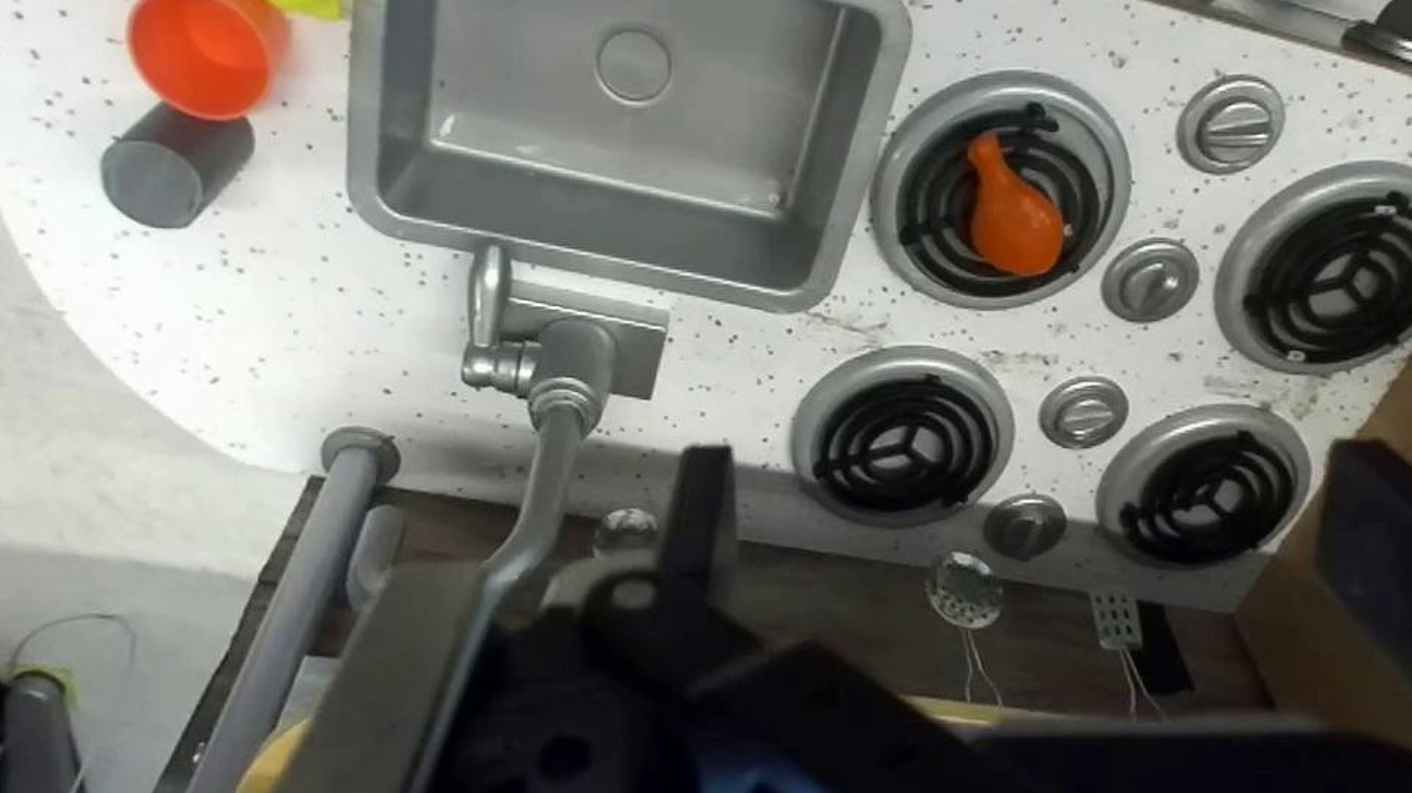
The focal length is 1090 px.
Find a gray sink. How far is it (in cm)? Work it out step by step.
Pixel: (390, 48)
Opposite edges: (351, 34), (869, 170)
Span in the image = √((869 - 351)² + (170 - 34)²) = 536 px
True span ≈ 24.7 cm
Distance = focal length × true span / span in the image = 1090 × 24.7 / 536 = 50.2 cm
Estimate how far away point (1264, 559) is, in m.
0.72
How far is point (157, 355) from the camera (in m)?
0.58
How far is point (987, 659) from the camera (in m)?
0.59
